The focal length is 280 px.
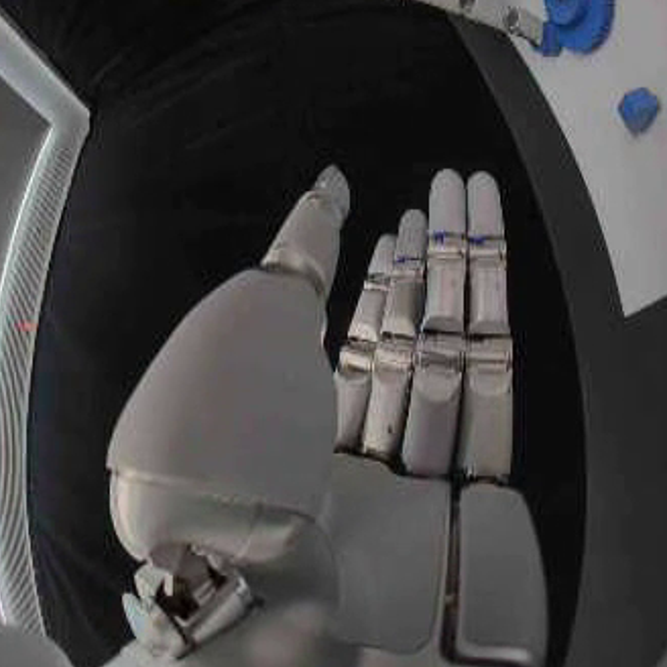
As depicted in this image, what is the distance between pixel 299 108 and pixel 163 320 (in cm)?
68.1

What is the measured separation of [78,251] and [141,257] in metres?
0.46

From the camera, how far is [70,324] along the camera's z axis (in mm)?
761

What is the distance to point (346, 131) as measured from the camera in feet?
2.37

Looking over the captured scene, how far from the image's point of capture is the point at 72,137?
95.9 cm

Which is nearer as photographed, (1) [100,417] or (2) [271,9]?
(1) [100,417]

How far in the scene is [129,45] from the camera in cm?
89.5

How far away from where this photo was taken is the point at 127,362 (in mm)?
690

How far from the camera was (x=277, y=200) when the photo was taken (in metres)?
0.72

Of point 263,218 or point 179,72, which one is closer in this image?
point 263,218

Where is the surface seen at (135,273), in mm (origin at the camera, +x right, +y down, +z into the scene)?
(-648, -145, 754)

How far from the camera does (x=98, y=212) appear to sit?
866 millimetres

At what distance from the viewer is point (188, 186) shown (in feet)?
2.61

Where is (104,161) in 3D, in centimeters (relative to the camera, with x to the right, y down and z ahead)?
(-111.4, -65.1, 94.7)

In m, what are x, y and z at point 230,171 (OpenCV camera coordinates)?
(-0.320, -0.405, 0.771)

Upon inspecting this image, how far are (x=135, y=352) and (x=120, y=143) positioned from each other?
929 mm

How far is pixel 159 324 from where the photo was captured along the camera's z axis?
698 millimetres

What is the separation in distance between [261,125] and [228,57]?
1.644ft

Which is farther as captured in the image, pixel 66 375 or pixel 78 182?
pixel 78 182

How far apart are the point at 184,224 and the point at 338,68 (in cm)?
68.4

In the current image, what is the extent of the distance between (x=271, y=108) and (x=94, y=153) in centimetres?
109.4
